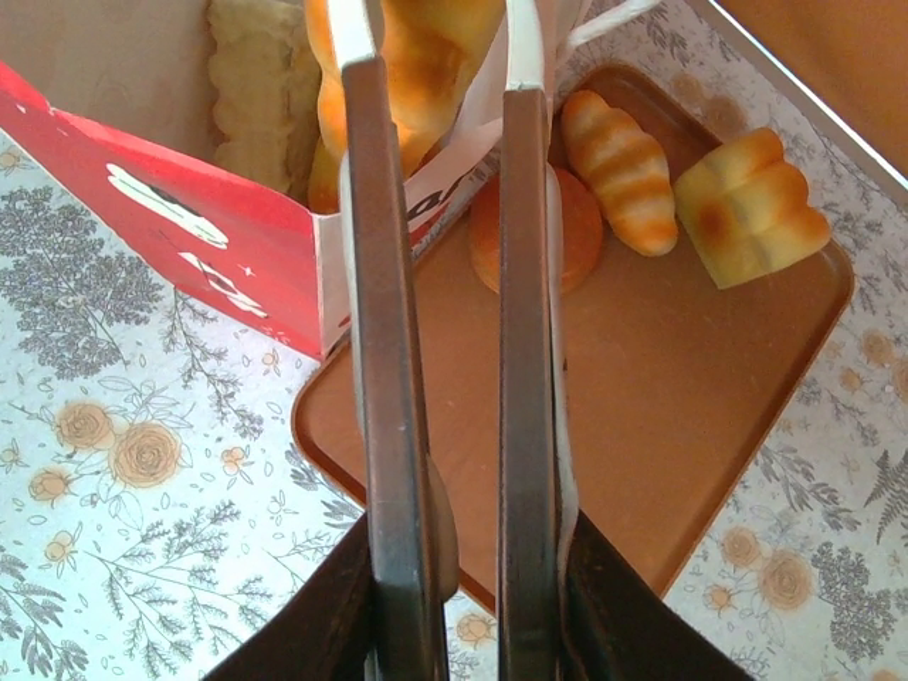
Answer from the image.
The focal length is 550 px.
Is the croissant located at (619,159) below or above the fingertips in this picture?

In the picture, the croissant located at (619,159) is above the fingertips.

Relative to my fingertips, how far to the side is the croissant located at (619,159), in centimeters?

Roughly 11.0 cm to the right.

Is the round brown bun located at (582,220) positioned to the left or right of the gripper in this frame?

Confirmed: right.

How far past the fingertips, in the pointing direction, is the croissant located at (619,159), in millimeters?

330 mm.

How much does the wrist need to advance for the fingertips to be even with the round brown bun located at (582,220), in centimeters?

29.0 cm in the pointing direction.

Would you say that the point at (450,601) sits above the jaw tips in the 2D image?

No.

